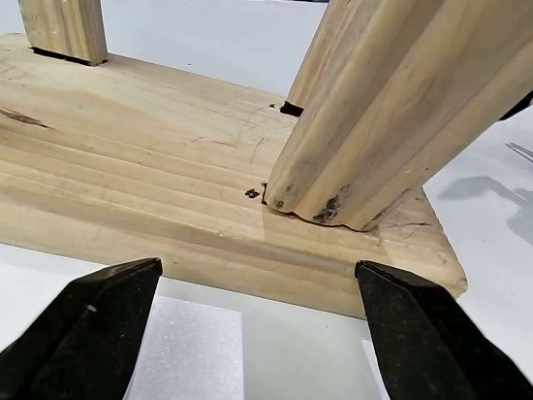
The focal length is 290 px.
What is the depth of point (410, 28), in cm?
7.0
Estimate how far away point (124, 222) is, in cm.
9.9
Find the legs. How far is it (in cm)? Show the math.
Location: (411, 106)
Edges: (352, 20), (463, 147)
Span in the image = √((463 - 352)² + (147 - 20)²) = 169 px
Physical span ≈ 5.0 cm
Distance = focal length × physical span / span in the image = 290 × 5.0 / 169 = 8.6 cm
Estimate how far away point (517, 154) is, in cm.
29.0
